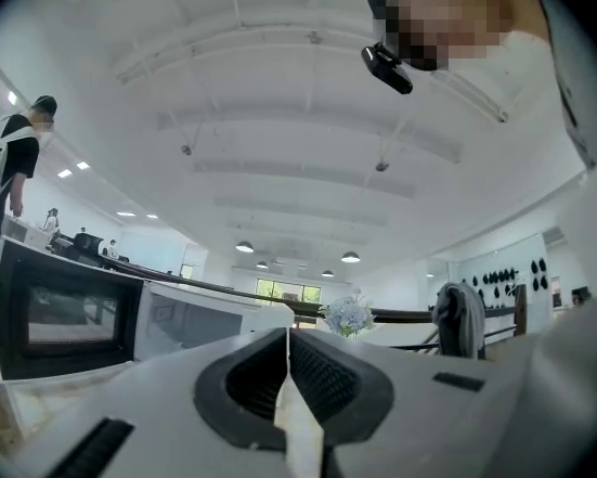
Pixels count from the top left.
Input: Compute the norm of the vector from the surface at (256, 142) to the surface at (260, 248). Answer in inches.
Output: About 170.8 in
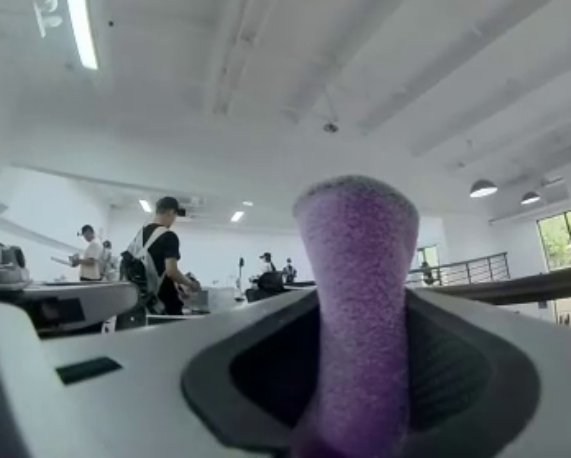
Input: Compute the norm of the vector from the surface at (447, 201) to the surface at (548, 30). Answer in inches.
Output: About 164.9 in
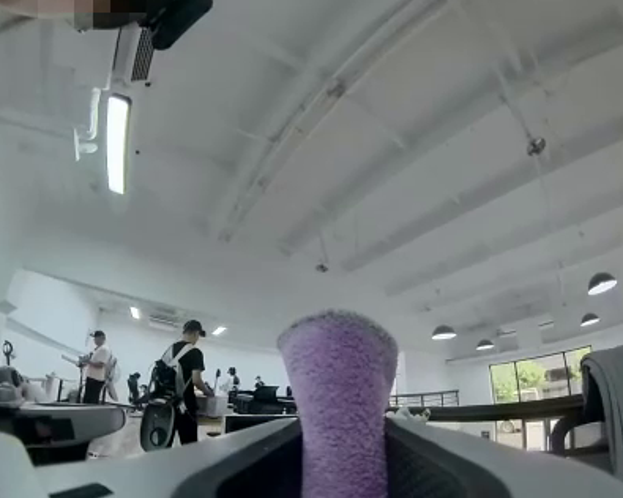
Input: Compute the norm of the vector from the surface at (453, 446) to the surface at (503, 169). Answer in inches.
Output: About 140.7 in
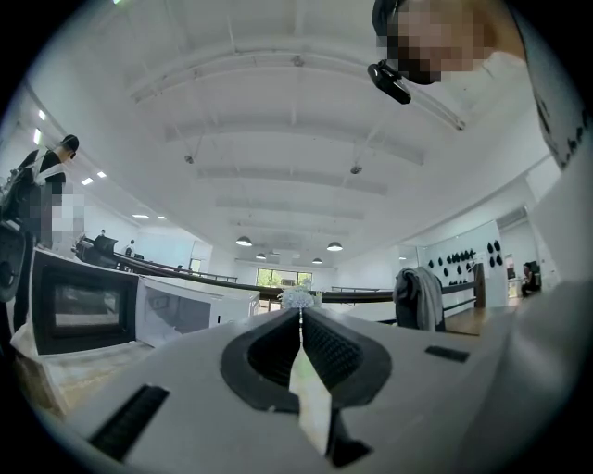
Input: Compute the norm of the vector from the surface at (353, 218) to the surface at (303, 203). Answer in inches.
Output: About 69.4 in
